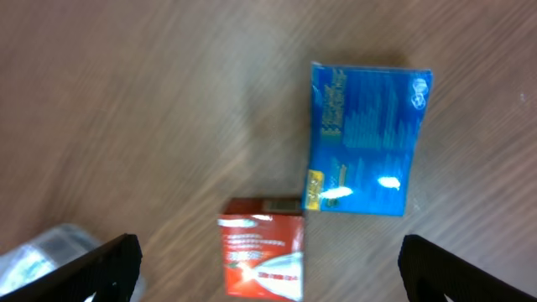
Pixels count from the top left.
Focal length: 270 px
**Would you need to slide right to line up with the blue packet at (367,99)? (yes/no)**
yes

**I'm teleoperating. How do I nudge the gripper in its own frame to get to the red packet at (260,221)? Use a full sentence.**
You'd move 5 mm to the left, 78 mm down and 110 mm forward.

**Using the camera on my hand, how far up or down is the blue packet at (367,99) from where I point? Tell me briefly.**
Nudge it 24 mm up.

